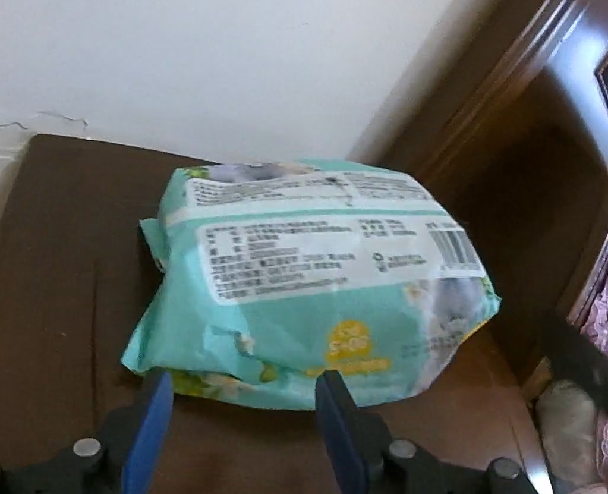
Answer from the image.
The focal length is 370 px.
Find the depth of the white wall at [78, 27].
(1) 92 mm
(2) 166 mm
=> (2) 166 mm
How far from the camera would you say the spot at pixel [353, 208] is?
(1) 395 mm
(2) 182 mm
=> (2) 182 mm
Tell me if the spot at pixel [431, 207] is farther away than the spot at pixel [354, 270].
(1) Yes
(2) No
=> (1) Yes
what's the real distance the dark wooden nightstand at [49, 264] to the white wall at [78, 27]
(1) 228 mm
(2) 153 mm
=> (2) 153 mm
Estimate depth: the spot at pixel [8, 56].
(1) 155 mm
(2) 92 mm
(3) 55 mm
=> (1) 155 mm
